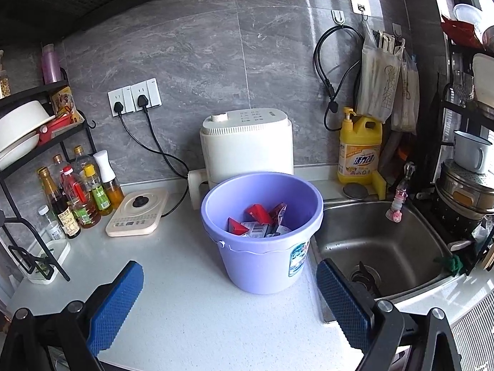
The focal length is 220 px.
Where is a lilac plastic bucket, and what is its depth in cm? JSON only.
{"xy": [261, 257], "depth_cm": 29.4}
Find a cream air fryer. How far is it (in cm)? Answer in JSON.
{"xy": [247, 145], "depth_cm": 41.4}
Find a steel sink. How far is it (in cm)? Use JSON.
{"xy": [383, 239], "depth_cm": 57.3}
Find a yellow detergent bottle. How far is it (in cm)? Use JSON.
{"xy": [360, 149], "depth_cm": 55.2}
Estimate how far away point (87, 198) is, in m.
0.61
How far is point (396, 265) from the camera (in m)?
0.49
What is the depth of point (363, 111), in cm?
50.5
